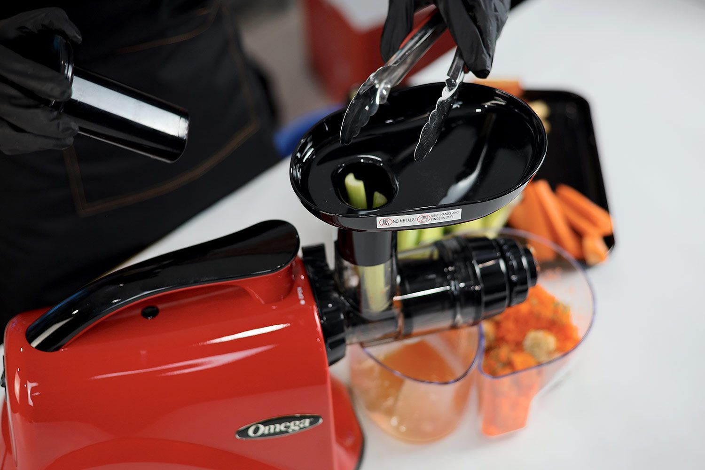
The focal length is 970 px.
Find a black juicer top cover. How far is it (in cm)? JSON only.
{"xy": [428, 184], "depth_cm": 69.6}
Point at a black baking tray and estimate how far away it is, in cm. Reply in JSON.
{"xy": [572, 147], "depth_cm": 110.0}
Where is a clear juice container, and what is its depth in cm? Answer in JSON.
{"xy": [540, 377], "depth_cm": 83.5}
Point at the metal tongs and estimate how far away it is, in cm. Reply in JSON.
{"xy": [395, 76], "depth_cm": 68.4}
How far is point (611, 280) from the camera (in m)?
0.977
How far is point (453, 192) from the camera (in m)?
0.692
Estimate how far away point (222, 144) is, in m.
1.165
